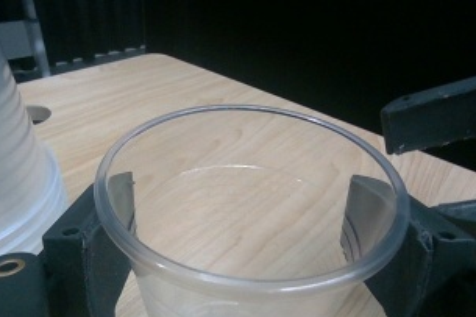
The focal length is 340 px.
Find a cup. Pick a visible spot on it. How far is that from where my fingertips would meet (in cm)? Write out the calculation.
Where the fingertips would meet: pixel (238, 210), depth ≈ 11.4 cm
Cup: pixel (242, 170), depth ≈ 13.8 cm
Ahead = object depth − fingertip depth = 13.8 − 11.4 = 2.4 cm
Right of the fingertips ≈ 0.4 cm
Down from the fingertips ≈ -1.4 cm
Straight-line distance = √(ahead² + right² + down²) = √(2.4² + 0.4² + (-1.4)²) = 2.8 cm
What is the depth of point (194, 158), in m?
0.127
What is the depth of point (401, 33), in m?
0.717
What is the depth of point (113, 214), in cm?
7.3
